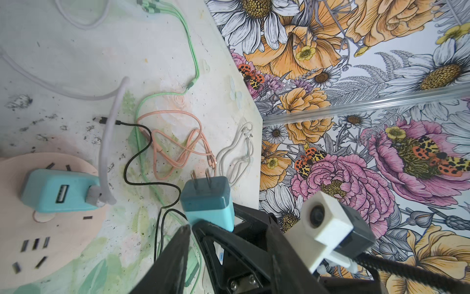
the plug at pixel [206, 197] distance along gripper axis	1.6 in
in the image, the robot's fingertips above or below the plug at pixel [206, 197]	below
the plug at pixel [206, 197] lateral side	left
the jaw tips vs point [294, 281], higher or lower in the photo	higher
